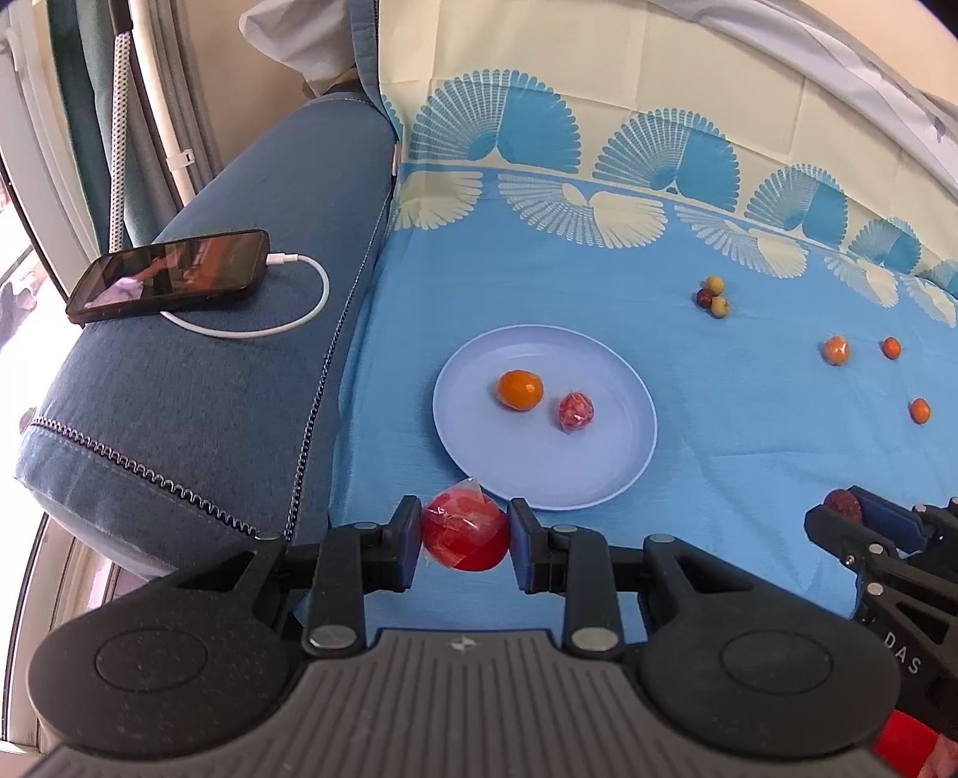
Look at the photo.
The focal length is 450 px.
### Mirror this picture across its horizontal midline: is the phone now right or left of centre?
left

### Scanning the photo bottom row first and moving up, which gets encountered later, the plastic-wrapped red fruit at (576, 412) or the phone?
the phone

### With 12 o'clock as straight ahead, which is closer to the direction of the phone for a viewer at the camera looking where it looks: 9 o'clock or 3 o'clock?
9 o'clock

